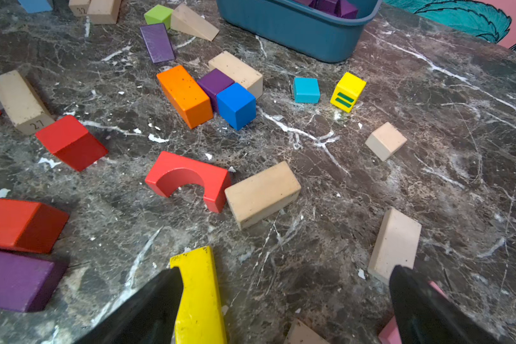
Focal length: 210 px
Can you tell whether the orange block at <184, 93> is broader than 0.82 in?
Yep.

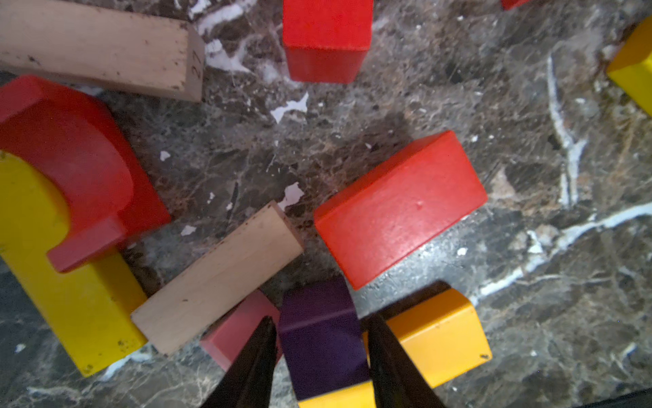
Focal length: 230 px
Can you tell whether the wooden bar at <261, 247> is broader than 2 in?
Nope.

